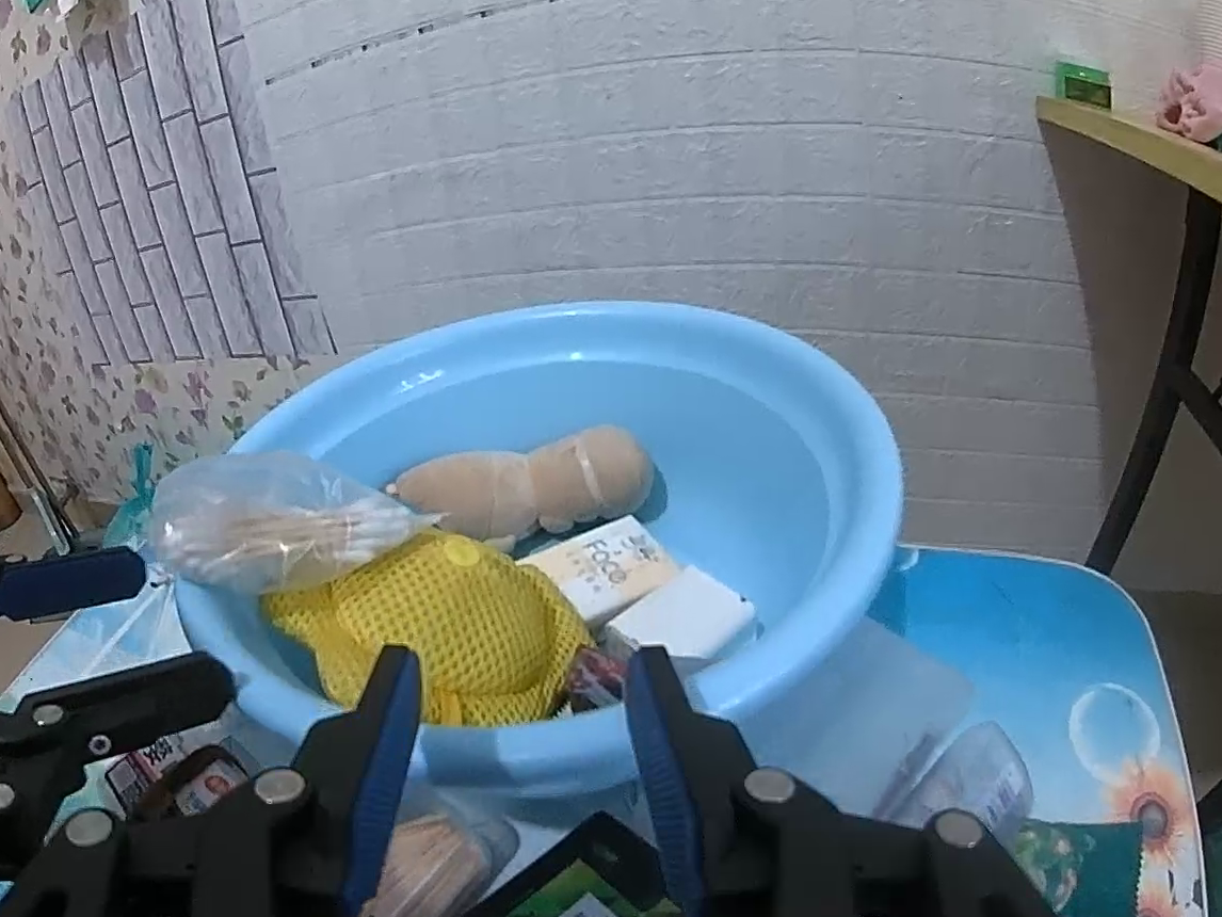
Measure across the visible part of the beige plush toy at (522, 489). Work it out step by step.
Real span ≈ 3.9 cm
Edges: (515, 452), (531, 532)
Span in the image = √((531 - 515)² + (532 - 452)²) = 82 px
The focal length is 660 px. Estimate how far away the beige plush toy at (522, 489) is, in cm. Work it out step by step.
Depth = focal length × real span / span in the image = 660 × 3.9 / 82 = 31.4 cm
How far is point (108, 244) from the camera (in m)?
0.90
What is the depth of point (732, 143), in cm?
56.5
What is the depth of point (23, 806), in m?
0.08
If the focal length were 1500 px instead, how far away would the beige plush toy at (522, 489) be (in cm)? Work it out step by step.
Depth = focal length × real span / span in the image = 1500 × 3.9 / 82 = 71.3 cm
